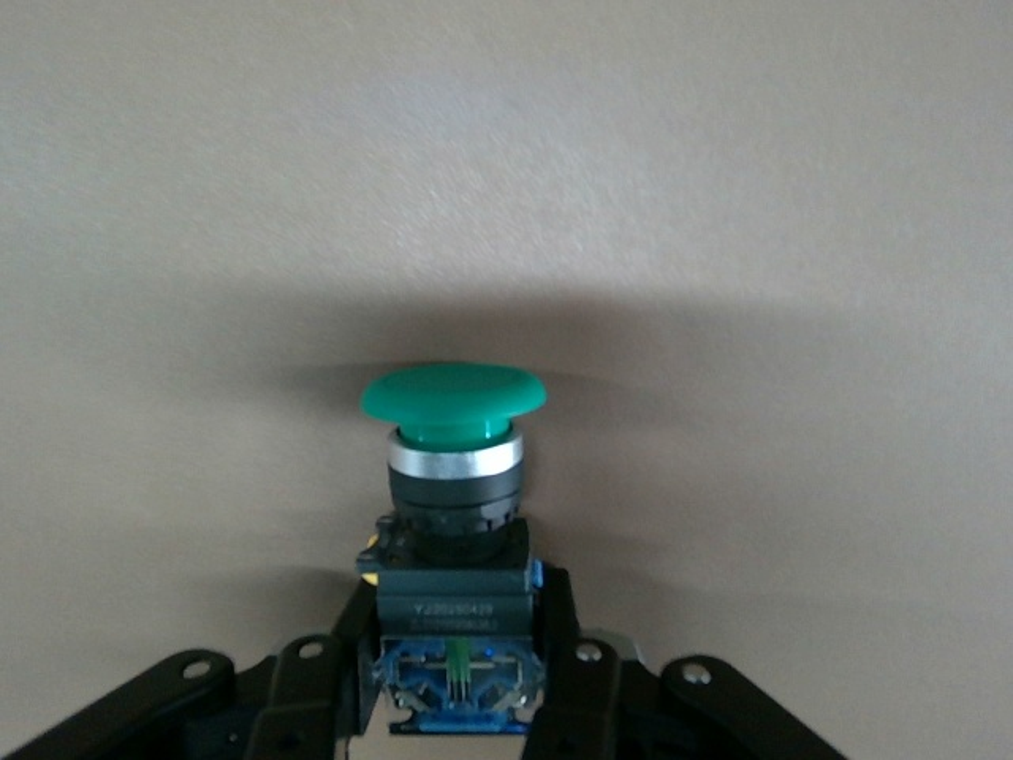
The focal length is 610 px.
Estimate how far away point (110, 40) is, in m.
0.14
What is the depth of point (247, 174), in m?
0.15
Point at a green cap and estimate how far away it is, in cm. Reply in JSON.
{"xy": [448, 407], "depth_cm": 12.6}
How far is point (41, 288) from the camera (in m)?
0.15
